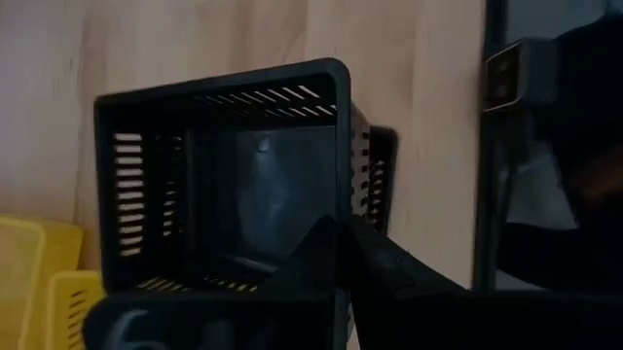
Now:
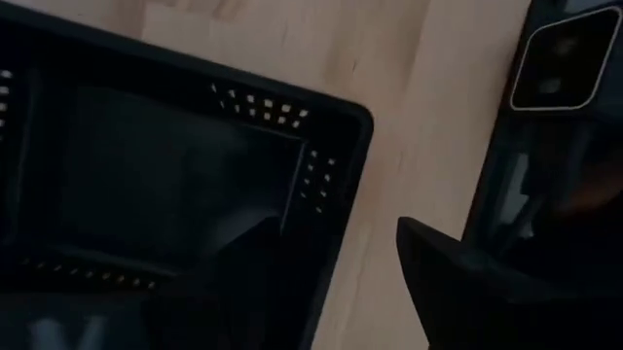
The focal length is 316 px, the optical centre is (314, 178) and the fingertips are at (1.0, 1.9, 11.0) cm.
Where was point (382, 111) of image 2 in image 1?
[399, 126]
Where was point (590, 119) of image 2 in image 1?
[526, 107]
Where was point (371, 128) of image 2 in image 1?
[397, 140]
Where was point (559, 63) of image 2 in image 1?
[503, 77]
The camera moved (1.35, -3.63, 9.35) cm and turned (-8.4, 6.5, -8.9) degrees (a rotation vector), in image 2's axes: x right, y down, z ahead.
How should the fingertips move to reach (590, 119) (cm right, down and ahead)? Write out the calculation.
Match in image 1: (526, 107)
Lens distortion: small
With the camera's turn undone = (526, 107) rotated by (8.4, -6.5, 8.9) degrees = (495, 94)
Parallax in x = 495 - 590 = -95 px
Pixels from centre = 495 - 314 = 181 px
Depth = (focal length * move right - pixels from centre * move ahead) / parallax = (316 * 1.35 - 181 * 9.35) / (-95) = (426.6 - 1692.35) / (-95) = -1265.75 / (-95) = 13.3 cm
Right of the camera ≈ 11.8 cm
Down from the camera ≈ -2.5 cm
From the fingertips = (right, down, depth) - fingertips = (11.8, -2.5, 13.3) - (1.0, 1.9, 11.0) = (10.8, -4.4, 2.3) cm
If I closed now, would that point be between the fingertips? no
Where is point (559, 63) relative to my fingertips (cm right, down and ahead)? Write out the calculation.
Match in image 1: (503, 77)
Lens distortion: small
With the camera's turn undone = (503, 77) rotated by (8.4, -6.5, 8.9) degrees = (482, 60)
Parallax in x = 482 - 559 = -77 px
Pixels from centre = 482 - 314 = 168 px
Depth = (focal length * move right - pixels from centre * move ahead) / parallax = (316 * 1.35 - 168 * 9.35) / (-77) = (426.6 - 1570.8) / (-77) = -1144.2 / (-77) = 14.9 cm
Right of the camera = (x - centre x) * depth / focal length = (559 - 314) * 14.9 / 316 = 11.6 cm
Down from the camera = (y - centre y) * depth / focal length = (63 - 178) * 14.9 / 316 = -5.4 cm
From the fingertips = (right, down, depth) - fingertips = (11.6, -5.4, 14.9) - (1.0, 1.9, 11.0) = (10.6, -7.3, 3.9) cm
If I closed now, would that point be between the fingertips? no
